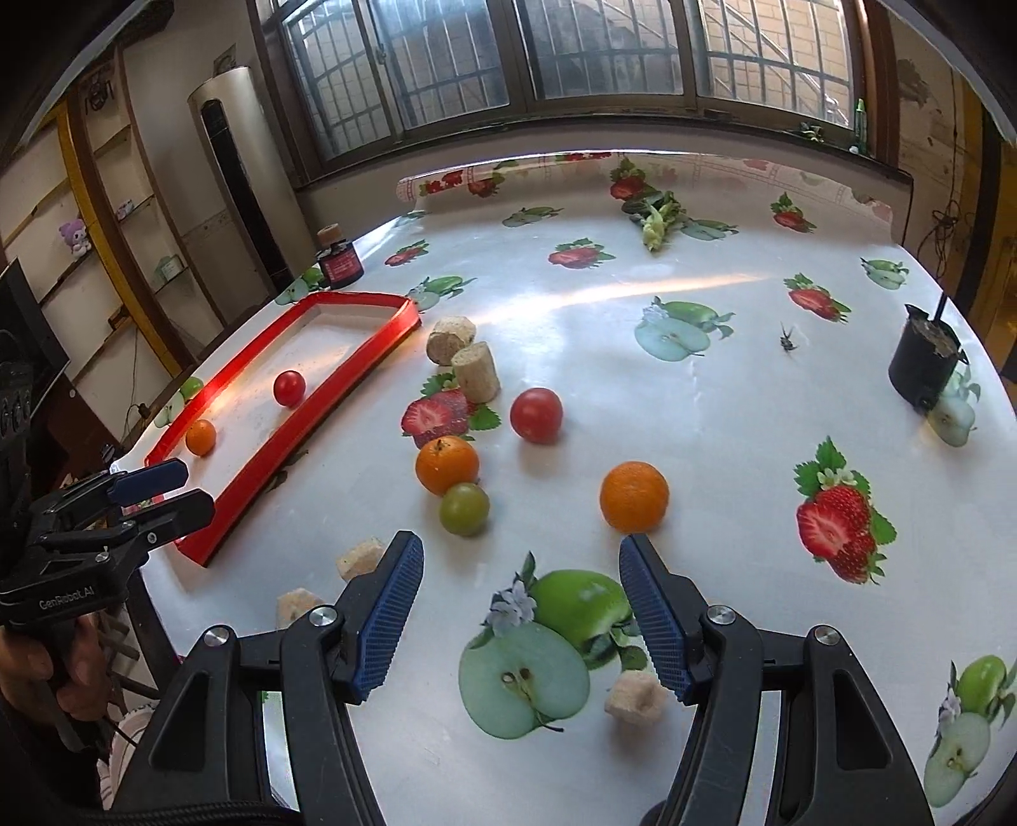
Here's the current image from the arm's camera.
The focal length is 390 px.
If the dark jar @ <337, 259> were pushed to the left in the image, would it end up nearer the photo's centre?
=> no
To approach the red tomato @ <534, 414> from the side facing the dark jar, do I come in from the right or left, in the camera view?
=> left
If a horizontal line sweeps up the photo from its bottom edge, which would it touch first, the red tomato @ <534, 414> or the dark jar?
=> the red tomato
Does the dark jar miss out on being the more distant of it and the red tomato @ <534, 414> from the lens?
=> no
